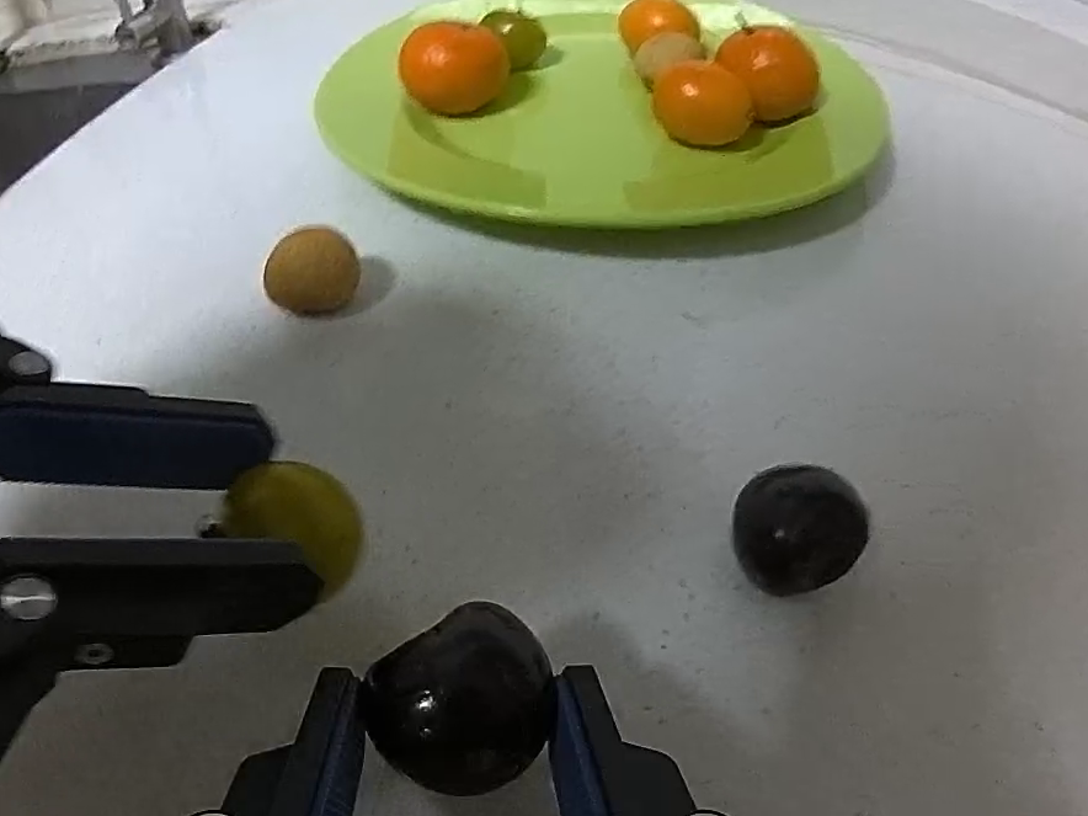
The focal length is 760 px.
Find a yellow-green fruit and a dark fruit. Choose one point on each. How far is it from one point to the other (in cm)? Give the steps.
Yellow-green fruit: at (291, 501), depth ≈ 12.9 cm
Dark fruit: at (460, 702), depth ≈ 10.5 cm
Gap across the image ≈ 4.0 cm
Depth gap = 12.9 - 10.5 = 2.4 cm
Distance = sqrt(gap across the image^2 + depth gap^2) = sqrt(4.0^2 + 2.4^2) = 4.7 cm
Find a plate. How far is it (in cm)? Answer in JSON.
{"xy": [570, 147], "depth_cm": 24.6}
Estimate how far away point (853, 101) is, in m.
0.23
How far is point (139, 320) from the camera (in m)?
0.23
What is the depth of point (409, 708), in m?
0.11
